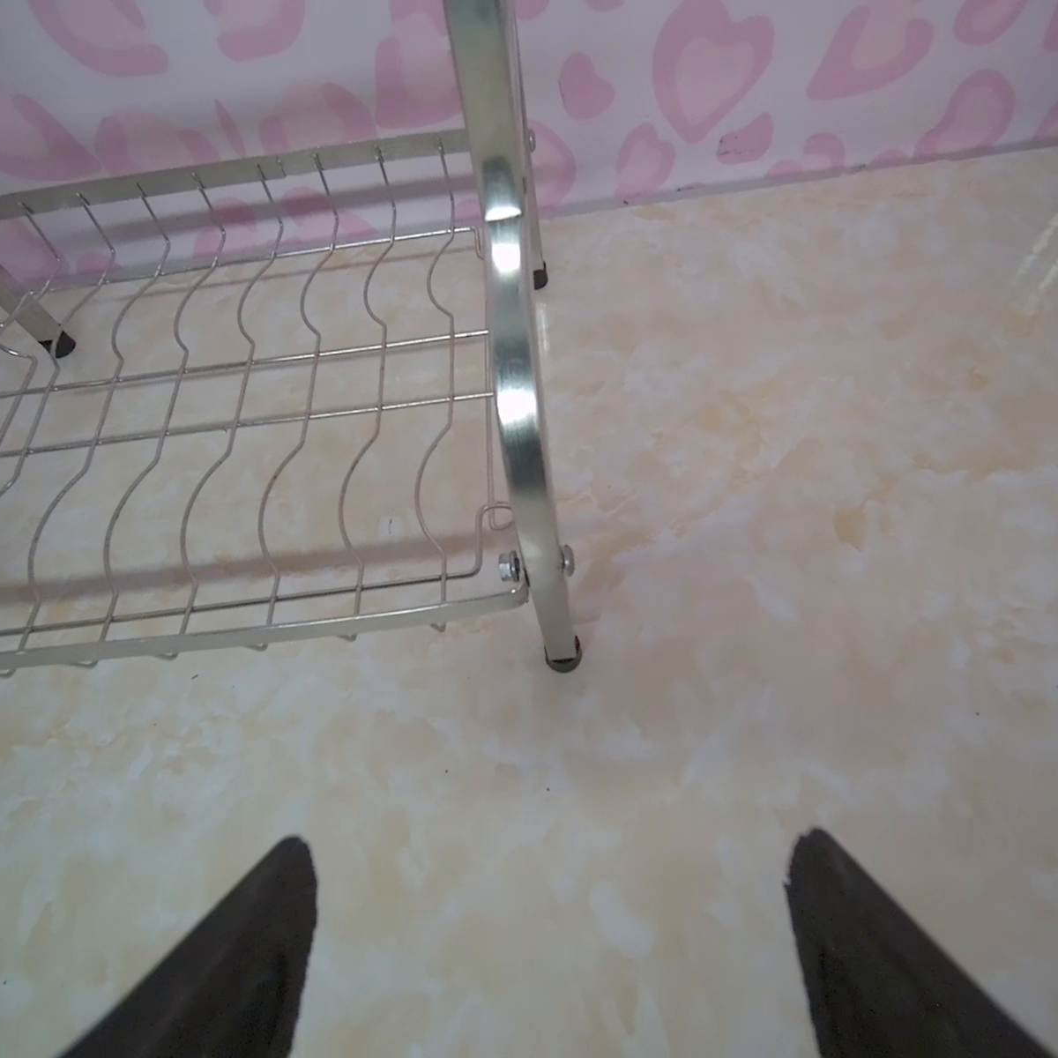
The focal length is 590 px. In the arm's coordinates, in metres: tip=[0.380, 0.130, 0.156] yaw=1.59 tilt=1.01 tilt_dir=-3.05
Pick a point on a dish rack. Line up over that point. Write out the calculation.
Dish rack: at (288, 420)
Going straight down, the gripper lands at: (587, 892)
Offset right in the picture ~ -0.159 m
Offset up in the picture ~ 0.219 m
Picture right, in the arm's axes = (cos(yaw), sin(yaw)) = (cos(1.59), sin(1.59)) = (-0.019, 1.000)
Picture up, in the arm's axes = (-sin(yaw), cos(yaw)) = (-1.000, -0.019)
Move = offset right * picture right + offset up * picture up = -0.159 * (-0.019, 1.000) + 0.219 * (-1.000, -0.019) = (-0.216, -0.163) m
New position = tip + move = (0.380, 0.130) + (-0.216, -0.163) = (0.164, -0.033) m
Distance to move = sqrt((-0.216)**2 + (-0.163)**2) = 0.271 m
Lined up before the move (within 0.02 m)? 0.271 >= 0.02, so no
